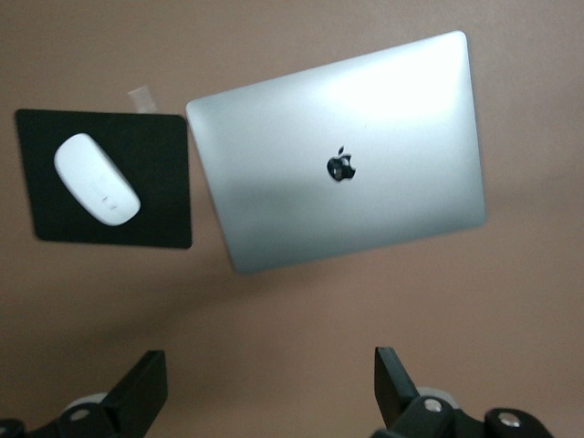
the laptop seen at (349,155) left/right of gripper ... right
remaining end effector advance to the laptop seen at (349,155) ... 24 centimeters
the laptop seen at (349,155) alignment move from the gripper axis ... 7 centimeters right / 12 centimeters up
